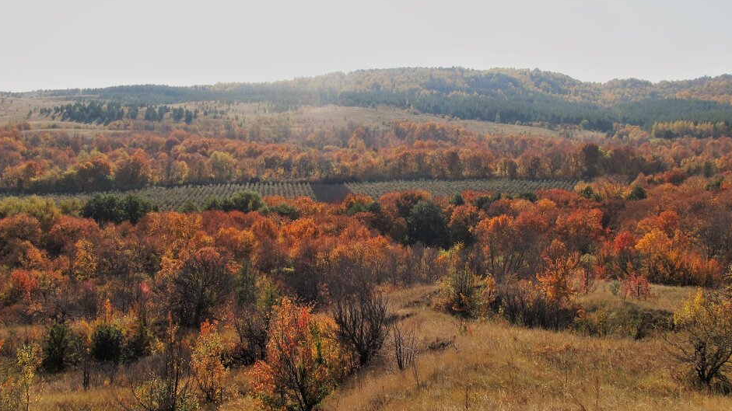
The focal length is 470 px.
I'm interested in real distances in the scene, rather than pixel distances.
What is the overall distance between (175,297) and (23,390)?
14.6 meters

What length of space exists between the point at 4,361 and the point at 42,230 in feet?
154

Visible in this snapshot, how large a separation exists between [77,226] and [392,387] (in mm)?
62064

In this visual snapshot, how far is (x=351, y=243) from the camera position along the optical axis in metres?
59.3

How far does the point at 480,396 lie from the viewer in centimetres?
1427

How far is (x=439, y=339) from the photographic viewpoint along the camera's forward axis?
2167cm

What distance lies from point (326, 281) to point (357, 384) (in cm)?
2586

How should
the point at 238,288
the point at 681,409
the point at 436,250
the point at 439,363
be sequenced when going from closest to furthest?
the point at 681,409 → the point at 439,363 → the point at 238,288 → the point at 436,250

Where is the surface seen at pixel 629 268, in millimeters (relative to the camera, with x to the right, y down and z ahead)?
(23566, 5713, 43087)

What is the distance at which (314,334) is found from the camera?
754 inches

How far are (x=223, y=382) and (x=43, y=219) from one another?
59953mm

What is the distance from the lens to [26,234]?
2389 inches

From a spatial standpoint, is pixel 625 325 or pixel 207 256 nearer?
pixel 625 325

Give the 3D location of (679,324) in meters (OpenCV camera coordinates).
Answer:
(13.96, 5.35, 21.48)

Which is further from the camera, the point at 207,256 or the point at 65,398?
the point at 207,256

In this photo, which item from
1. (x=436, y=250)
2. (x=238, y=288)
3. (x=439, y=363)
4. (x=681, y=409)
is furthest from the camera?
(x=436, y=250)

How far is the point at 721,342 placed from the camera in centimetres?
1417

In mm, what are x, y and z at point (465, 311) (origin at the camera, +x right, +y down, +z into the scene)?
(6147, 6652, 29319)

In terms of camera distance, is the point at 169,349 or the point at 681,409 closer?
the point at 681,409

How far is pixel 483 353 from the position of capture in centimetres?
1839

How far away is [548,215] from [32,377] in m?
66.1

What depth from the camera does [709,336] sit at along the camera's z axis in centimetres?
1443

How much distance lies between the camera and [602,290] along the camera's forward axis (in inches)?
1267
